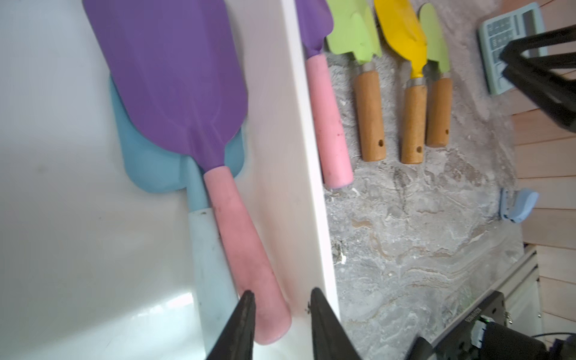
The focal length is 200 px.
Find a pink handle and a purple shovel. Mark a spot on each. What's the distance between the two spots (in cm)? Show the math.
Pink handle: pixel (253, 263), depth: about 10.4 cm
Purple shovel: pixel (166, 44), depth: about 10.7 cm
Gap across the image: about 11.8 cm
Depth gap = 10.7 - 10.4 = 0.3 cm
Distance = sqrt(gap across the image^2 + depth gap^2) = sqrt(11.8^2 + 0.3^2) = 11.8 cm
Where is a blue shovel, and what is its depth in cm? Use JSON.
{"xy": [160, 170], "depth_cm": 10.7}
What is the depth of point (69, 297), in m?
0.105
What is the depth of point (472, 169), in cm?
32.2
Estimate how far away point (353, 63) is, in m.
0.211
